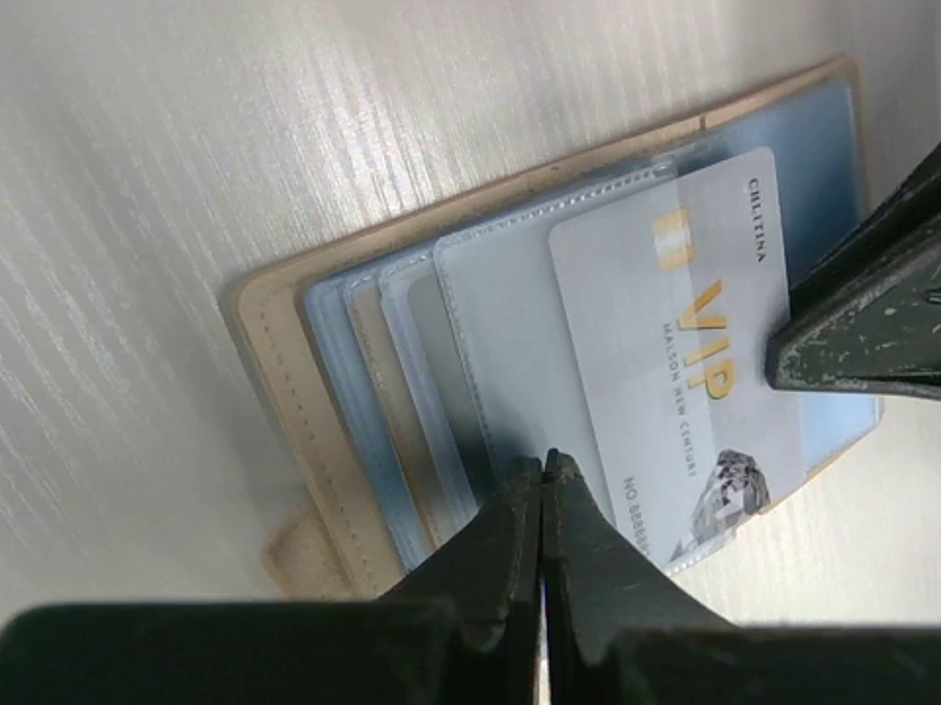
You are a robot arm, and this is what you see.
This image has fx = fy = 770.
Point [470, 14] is 0 inches above the tabletop.
